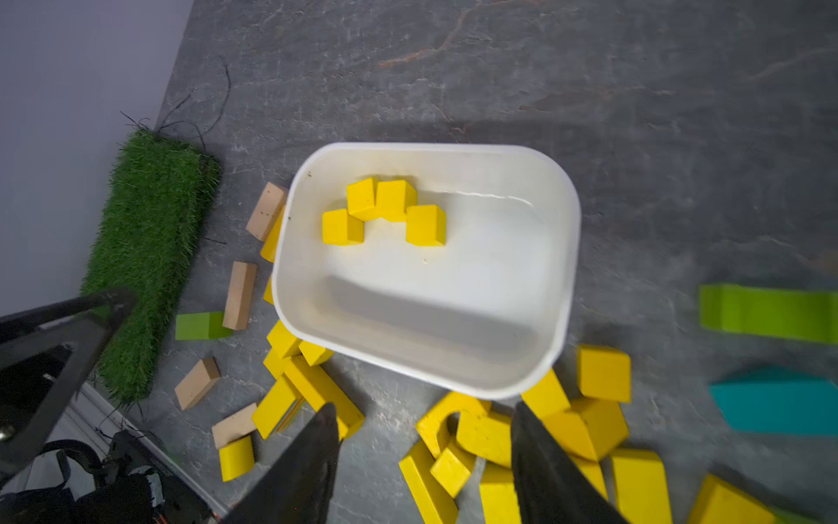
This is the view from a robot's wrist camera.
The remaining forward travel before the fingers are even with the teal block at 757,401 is 67 mm.
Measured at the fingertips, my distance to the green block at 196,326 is 370 mm.
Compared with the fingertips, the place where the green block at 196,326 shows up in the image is higher.
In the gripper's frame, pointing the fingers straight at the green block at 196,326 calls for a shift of 269 mm left and 139 mm down.
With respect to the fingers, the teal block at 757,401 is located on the right.
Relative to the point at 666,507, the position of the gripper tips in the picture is higher.
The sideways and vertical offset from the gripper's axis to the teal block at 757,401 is 212 mm right and 73 mm down.
